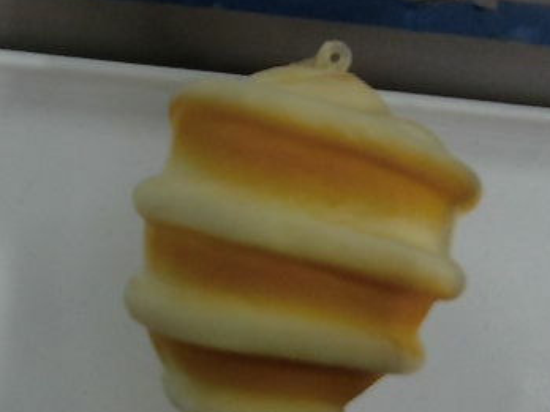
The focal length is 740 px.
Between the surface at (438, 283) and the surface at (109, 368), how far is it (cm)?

10.5 centimeters

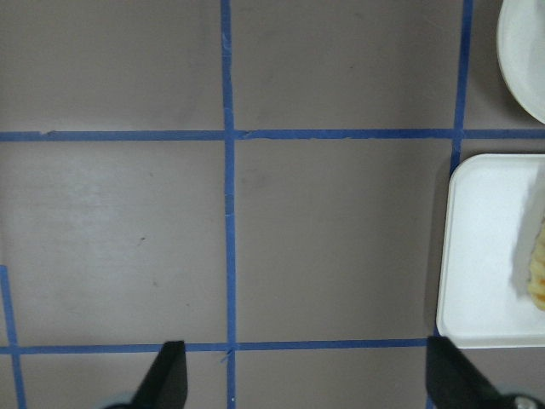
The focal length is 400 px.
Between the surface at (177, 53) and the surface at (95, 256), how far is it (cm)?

22.9 centimeters

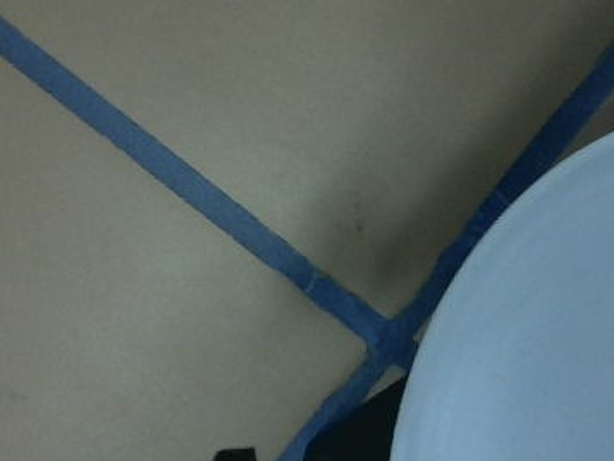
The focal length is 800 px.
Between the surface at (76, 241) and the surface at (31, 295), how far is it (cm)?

2.3 centimeters

